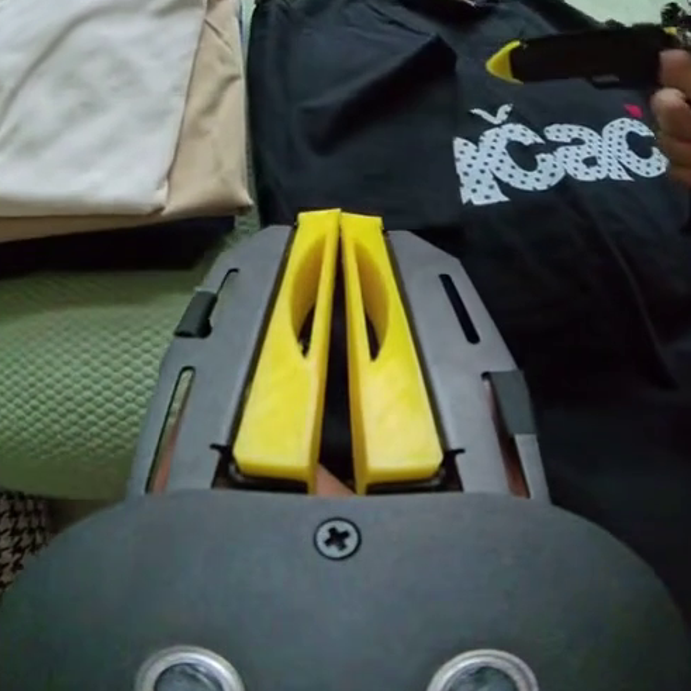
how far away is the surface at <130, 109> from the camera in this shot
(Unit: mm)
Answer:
229
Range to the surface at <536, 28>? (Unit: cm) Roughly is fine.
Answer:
38
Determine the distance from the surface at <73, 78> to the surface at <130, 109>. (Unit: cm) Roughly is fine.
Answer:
6
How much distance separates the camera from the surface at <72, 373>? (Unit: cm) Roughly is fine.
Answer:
24
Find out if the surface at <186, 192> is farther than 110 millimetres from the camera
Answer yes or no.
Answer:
yes
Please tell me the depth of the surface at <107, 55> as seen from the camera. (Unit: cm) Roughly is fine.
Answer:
22
